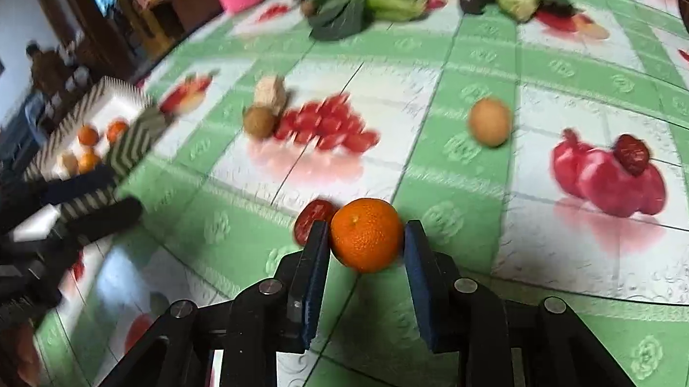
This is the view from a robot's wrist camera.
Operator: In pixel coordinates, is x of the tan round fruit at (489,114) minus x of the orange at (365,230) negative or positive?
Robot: Positive
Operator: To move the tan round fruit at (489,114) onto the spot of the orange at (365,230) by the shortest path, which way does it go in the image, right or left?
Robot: Left
